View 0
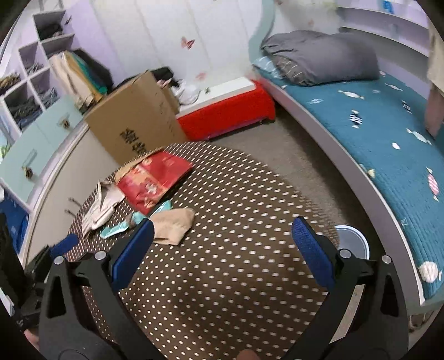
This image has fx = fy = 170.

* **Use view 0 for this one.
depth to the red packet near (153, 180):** 9.9 inches
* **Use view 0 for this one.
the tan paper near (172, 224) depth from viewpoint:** 8.2 inches
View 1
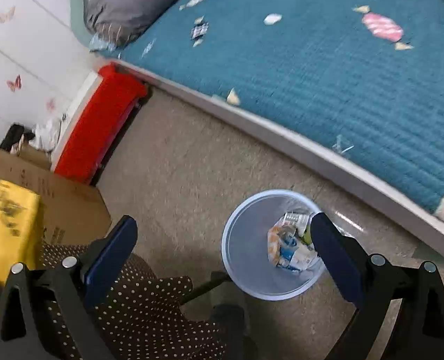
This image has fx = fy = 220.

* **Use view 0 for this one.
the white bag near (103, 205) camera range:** 11.5 inches
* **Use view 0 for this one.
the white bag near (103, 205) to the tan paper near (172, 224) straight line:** 8.1 inches
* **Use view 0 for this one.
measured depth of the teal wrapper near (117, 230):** 9.4 inches
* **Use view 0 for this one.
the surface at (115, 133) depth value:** 35.3 inches
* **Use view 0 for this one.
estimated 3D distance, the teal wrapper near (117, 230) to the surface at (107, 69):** 60.3 inches
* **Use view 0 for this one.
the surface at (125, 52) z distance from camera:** 42.1 inches
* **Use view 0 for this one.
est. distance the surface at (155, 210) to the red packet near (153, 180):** 1.9 inches
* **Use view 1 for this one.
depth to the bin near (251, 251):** 23.5 inches
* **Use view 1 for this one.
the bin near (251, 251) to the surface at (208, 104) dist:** 16.5 inches
